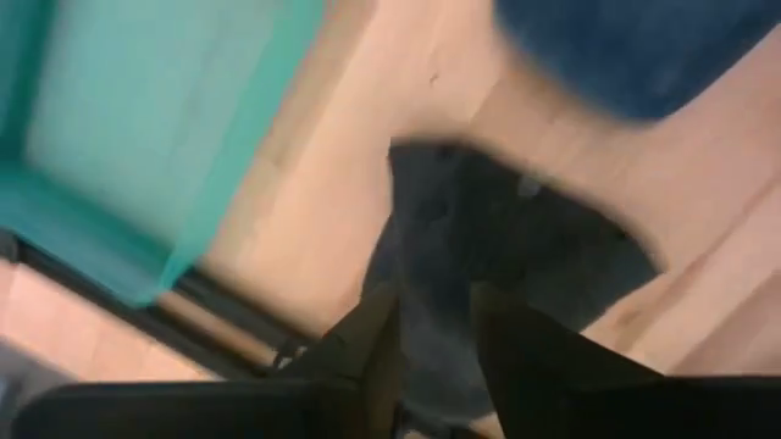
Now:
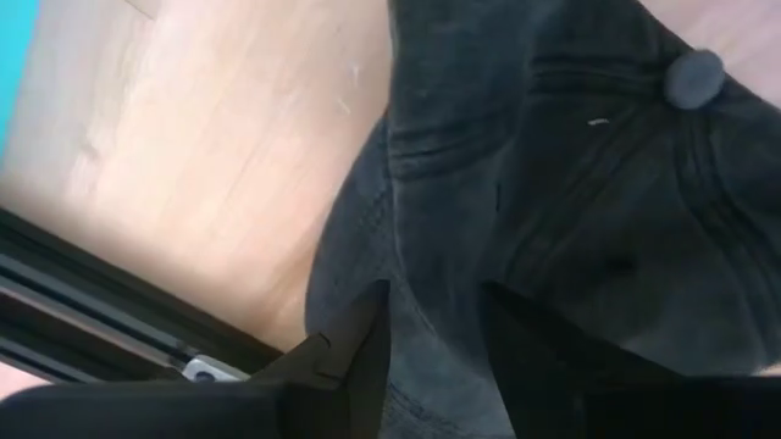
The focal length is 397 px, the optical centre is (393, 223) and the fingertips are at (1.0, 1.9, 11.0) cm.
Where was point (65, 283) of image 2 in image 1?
[228, 309]
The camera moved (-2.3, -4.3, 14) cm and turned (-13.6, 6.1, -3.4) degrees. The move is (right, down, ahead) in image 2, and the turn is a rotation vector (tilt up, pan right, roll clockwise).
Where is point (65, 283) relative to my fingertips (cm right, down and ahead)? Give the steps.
Match in image 1: (228, 309)
Lens distortion: small
With the camera's turn undone = (228, 309) rotated by (13.6, -6.1, 3.4) degrees = (178, 204)
Shift in x = 178 − 65 = 113 px
Pixels from centre = 178 − 393 = -215 px
Depth = (focal length × move right − pixels from centre × move ahead) ÷ shift = (397 × (-2.3) − (-215) × 14) ÷ 113 = (-913.1 − (-3010)) ÷ 113 = 2096.9 ÷ 113 = 18.6 cm
Right of the camera ≈ -15.6 cm
Down from the camera ≈ 2.9 cm
From the fingertips = (right, down, depth) − fingertips = (-15.6, 2.9, 18.6) − (1.0, 1.9, 11.0) = (-16.6, 1.0, 7.6) cm
Between the fingers? no
